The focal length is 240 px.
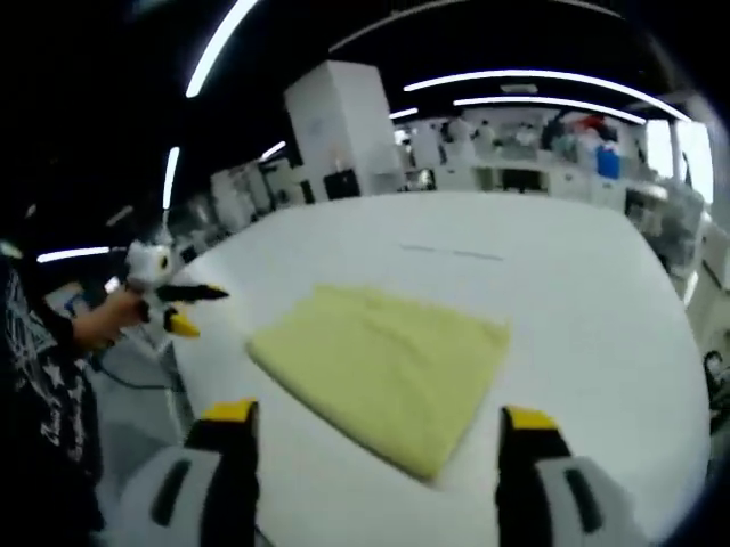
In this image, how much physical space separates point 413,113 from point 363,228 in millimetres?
5848

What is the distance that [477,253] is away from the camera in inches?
18.66

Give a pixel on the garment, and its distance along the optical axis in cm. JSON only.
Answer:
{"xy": [383, 365], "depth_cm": 29.2}

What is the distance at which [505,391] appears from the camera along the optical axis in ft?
0.706

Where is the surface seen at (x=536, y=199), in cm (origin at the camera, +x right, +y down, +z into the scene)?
(62.1, -36.1, 71.0)

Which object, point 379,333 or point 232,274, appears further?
point 232,274

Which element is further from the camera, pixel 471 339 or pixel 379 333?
pixel 379 333

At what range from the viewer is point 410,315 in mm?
357

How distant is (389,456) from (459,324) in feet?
0.645

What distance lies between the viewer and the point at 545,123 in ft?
11.579

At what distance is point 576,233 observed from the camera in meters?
0.446

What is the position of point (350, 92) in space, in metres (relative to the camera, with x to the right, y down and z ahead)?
(-0.291, -2.534, 2.213)

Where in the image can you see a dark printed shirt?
[35, 365]

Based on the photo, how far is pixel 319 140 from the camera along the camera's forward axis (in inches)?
101.87

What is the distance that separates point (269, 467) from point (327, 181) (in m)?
2.975

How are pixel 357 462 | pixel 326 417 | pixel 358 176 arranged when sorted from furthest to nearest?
pixel 358 176 > pixel 326 417 > pixel 357 462

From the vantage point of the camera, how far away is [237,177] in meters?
4.547

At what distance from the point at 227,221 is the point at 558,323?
5.973m

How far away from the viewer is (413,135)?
211.0 centimetres
